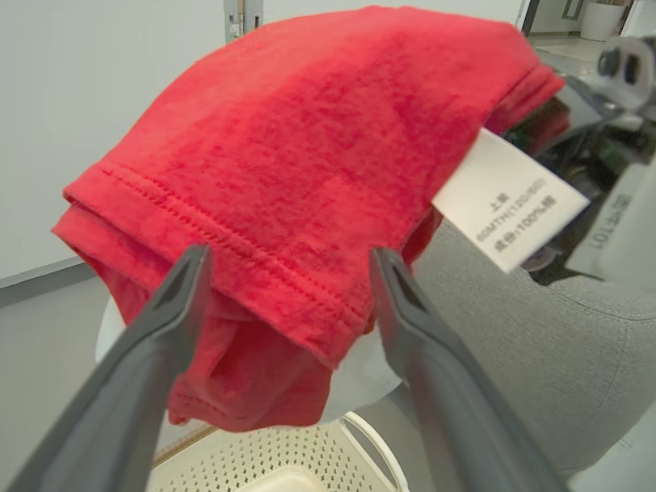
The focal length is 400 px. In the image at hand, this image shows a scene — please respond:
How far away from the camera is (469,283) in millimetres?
472

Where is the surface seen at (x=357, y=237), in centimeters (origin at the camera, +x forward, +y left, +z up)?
(12.5, -0.9, 0.3)

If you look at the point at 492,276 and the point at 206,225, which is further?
the point at 492,276

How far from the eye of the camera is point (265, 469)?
0.524 meters

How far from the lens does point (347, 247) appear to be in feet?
0.408

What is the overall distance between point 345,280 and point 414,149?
0.047 meters

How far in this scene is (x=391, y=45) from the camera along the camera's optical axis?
0.128 m

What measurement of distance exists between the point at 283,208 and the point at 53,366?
27.94 inches

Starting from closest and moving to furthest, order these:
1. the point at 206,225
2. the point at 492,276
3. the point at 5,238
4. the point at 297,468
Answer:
the point at 206,225 < the point at 492,276 < the point at 297,468 < the point at 5,238

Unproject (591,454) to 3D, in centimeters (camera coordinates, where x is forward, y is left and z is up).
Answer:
(46.0, -28.8, -22.9)

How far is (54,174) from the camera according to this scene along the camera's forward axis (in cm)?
63.5

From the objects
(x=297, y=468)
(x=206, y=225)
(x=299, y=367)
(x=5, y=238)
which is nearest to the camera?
(x=206, y=225)

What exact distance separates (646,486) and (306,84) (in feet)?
2.583

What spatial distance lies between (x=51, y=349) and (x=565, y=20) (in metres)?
5.452

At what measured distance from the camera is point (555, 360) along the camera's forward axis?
1.389ft

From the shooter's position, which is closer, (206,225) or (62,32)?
(206,225)

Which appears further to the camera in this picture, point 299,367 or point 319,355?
point 299,367

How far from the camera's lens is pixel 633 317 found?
40.8 centimetres

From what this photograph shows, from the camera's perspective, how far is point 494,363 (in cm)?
46.3

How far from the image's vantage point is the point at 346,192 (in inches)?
4.98

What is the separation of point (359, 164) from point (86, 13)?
66.7 centimetres

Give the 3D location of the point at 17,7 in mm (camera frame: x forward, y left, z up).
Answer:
(495, 444, 345)

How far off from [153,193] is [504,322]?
16.69 inches
